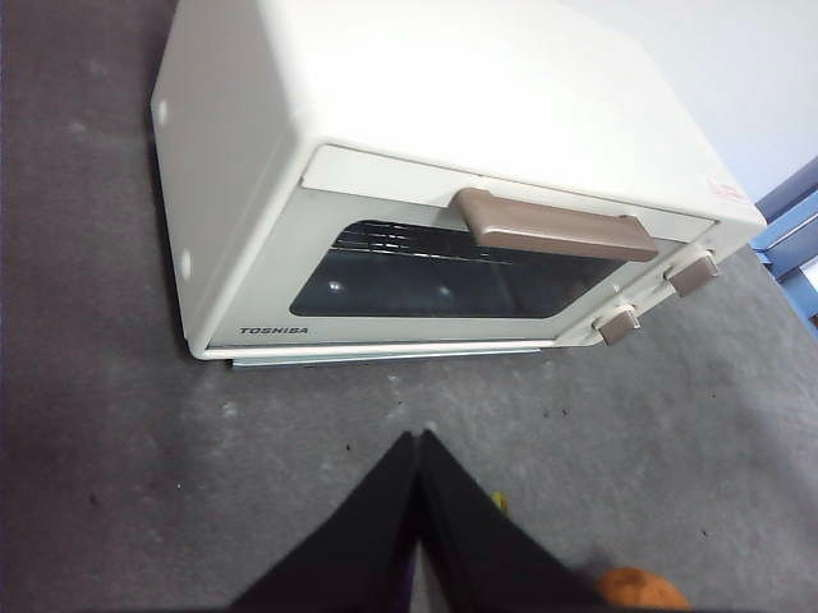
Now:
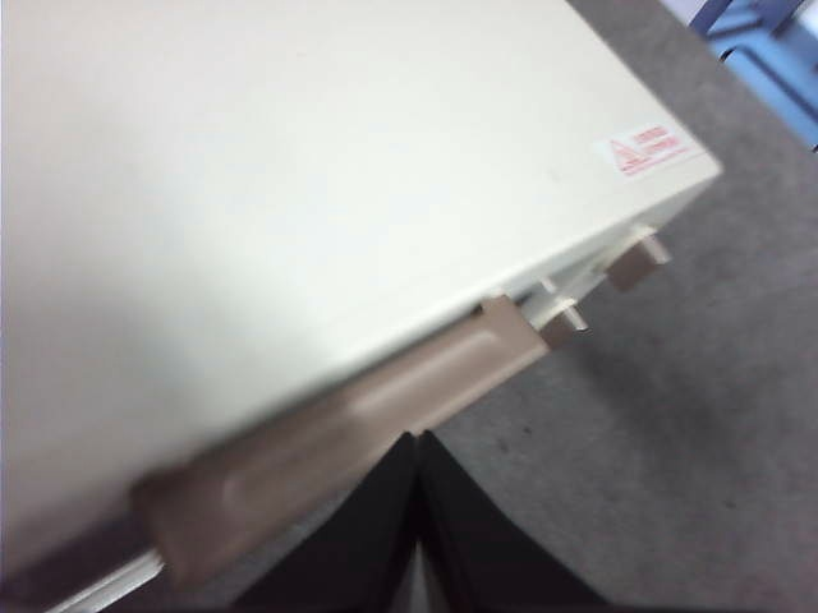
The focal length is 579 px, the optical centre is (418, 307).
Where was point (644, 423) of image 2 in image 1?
[650, 448]
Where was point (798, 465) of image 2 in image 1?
[761, 533]
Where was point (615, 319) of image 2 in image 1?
[640, 371]
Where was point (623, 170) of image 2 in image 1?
[712, 193]
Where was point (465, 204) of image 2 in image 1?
[628, 160]
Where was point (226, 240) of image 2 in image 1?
[516, 110]
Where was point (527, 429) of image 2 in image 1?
[564, 410]
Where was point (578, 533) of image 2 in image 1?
[588, 494]
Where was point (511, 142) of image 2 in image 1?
[652, 148]
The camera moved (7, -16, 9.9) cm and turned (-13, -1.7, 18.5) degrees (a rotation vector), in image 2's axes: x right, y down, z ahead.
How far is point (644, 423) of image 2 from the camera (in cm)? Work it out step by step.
Match in image 1: (650, 448)
Lens distortion: small
Without the rotation = (650, 448) rotated by (13, 1.7, -18.5) degrees = (678, 234)
Shift in y = 234 − 423 = -189 px
Pixels from centre = 234 − 307 = -73 px
Depth = (focal length × move down − pixels from centre × move ahead) / shift = (579 × (-16) − (-73) × 9.9) / (-189) = (-9264 − (-722.7)) / (-189) = -8541.3 / (-189) = 45.2 cm
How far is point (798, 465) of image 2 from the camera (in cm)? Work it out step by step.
Match in image 1: (761, 533)
Lens distortion: small
Without the rotation = (761, 533) rotated by (13, 1.7, -18.5) degrees = (803, 279)
Shift in y = 279 − 465 = -186 px
Pixels from centre = 279 − 307 = -28 px
Depth = (focal length × move down − pixels from centre × move ahead) / shift = (579 × (-16) − (-28) × 9.9) / (-186) = (-9264 − (-277.2)) / (-186) = -8986.8 / (-186) = 48.3 cm
